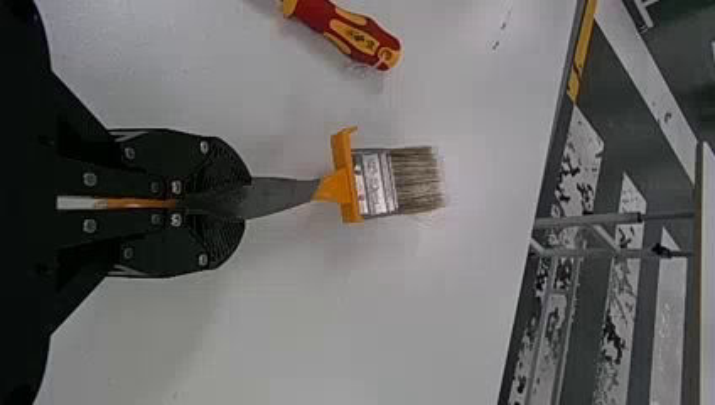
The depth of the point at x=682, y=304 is 2.89 metres.
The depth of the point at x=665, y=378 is 2.51 metres.
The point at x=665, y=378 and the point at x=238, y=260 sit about 3.35 metres from each other.
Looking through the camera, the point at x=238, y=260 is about 0.24 metres away.
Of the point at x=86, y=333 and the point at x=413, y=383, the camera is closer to the point at x=86, y=333.
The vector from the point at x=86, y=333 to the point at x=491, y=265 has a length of 0.34 metres.
